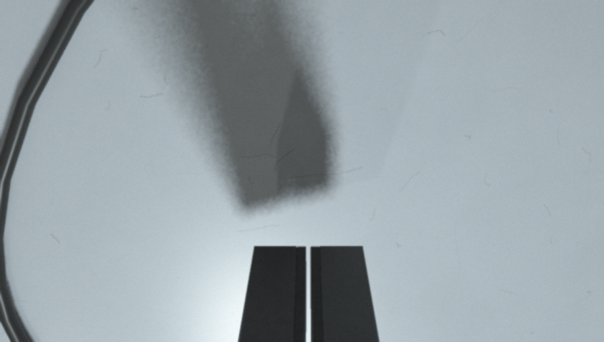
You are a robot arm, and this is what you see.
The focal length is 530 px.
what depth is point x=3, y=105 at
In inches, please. It's about 4.9 inches away.
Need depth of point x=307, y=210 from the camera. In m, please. Depth: 0.150 metres.
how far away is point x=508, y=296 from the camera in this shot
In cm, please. That's 17.7 centimetres.
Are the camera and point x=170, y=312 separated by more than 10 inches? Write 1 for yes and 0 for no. 0
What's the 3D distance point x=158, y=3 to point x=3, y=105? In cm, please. It comes to 4.3 centimetres.
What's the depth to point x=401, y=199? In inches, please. Its depth is about 6.1 inches.
